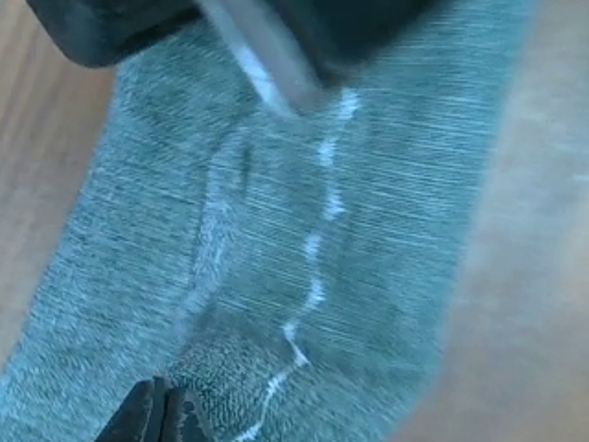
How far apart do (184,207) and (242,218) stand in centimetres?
1.5

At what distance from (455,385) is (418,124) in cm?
7.0

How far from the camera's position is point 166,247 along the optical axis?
0.178 meters

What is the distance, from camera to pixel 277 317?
6.81 inches

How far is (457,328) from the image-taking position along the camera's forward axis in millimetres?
191

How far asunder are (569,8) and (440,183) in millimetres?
56

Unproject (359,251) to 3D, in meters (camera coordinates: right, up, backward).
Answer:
(0.015, -0.007, -0.174)

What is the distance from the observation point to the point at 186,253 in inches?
7.01

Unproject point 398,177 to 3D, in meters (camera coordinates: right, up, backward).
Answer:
(0.024, 0.010, -0.173)

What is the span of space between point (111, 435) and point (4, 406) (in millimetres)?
89

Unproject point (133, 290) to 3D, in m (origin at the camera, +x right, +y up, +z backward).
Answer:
(-0.041, -0.018, -0.179)

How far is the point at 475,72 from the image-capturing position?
0.173m

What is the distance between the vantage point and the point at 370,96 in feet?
0.566

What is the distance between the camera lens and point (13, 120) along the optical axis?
185 mm

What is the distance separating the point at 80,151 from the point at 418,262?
0.298 ft

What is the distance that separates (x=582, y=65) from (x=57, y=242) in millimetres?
140

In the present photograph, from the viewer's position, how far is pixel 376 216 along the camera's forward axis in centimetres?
17.4

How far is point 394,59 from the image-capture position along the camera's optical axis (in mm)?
171
